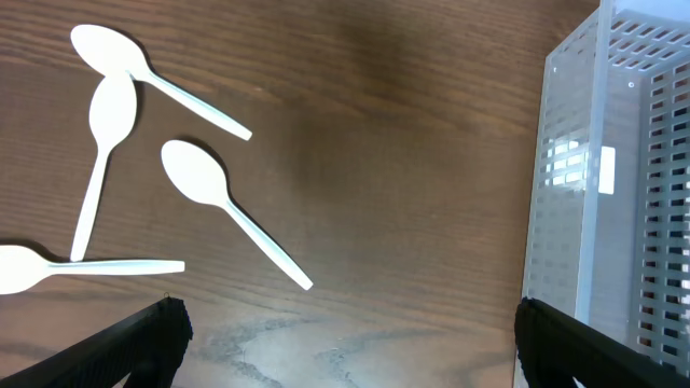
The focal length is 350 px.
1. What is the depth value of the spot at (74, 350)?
About 6.4 centimeters.
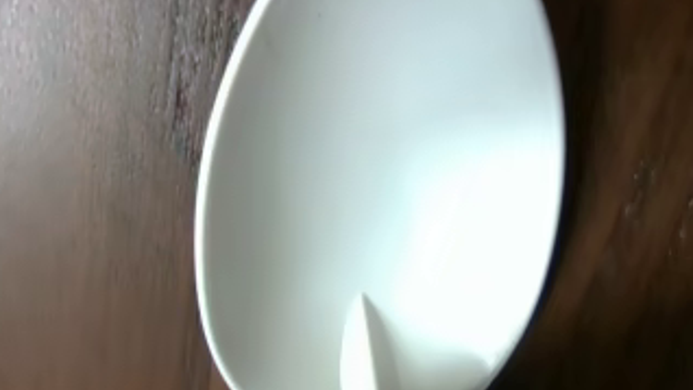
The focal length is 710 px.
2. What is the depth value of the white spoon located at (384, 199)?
About 7.7 centimeters.
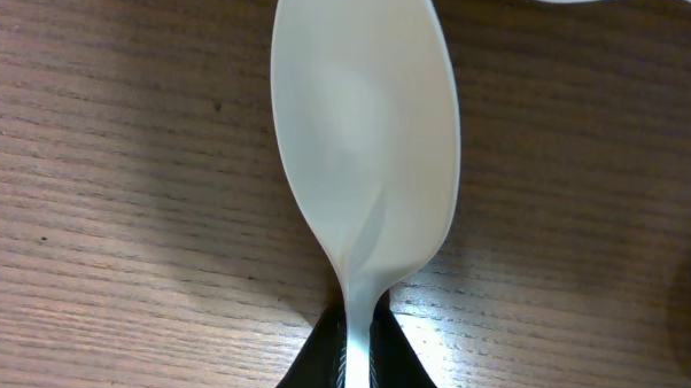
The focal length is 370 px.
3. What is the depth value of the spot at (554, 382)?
About 10.3 centimeters.
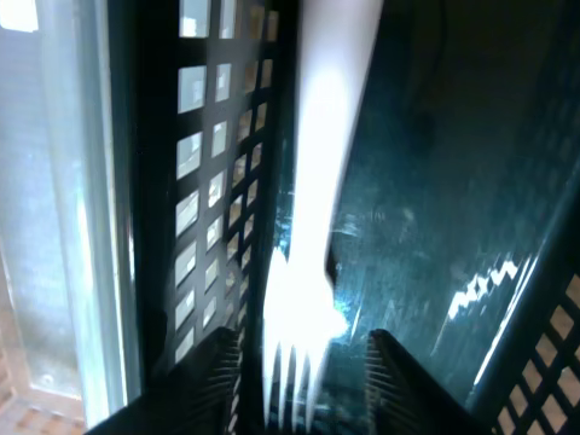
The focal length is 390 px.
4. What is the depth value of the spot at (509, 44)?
About 11.3 centimeters.
